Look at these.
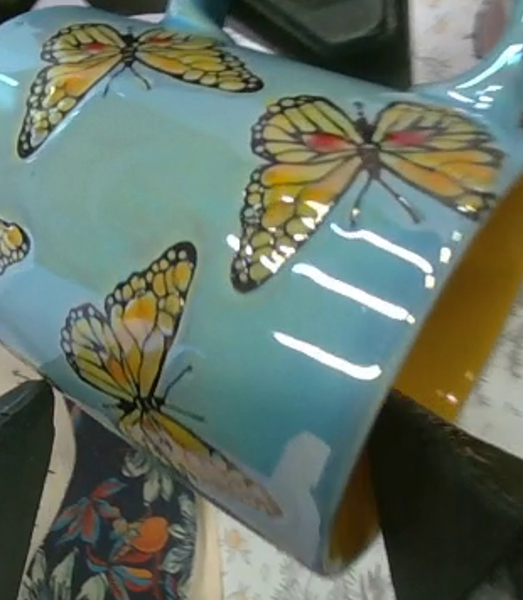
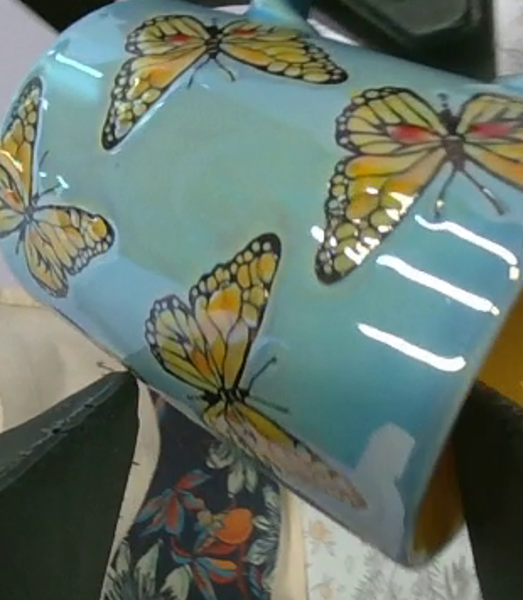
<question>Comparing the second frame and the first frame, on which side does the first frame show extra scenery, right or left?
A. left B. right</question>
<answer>B</answer>
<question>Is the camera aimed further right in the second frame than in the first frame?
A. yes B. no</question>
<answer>B</answer>
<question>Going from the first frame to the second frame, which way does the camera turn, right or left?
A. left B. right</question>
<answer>A</answer>
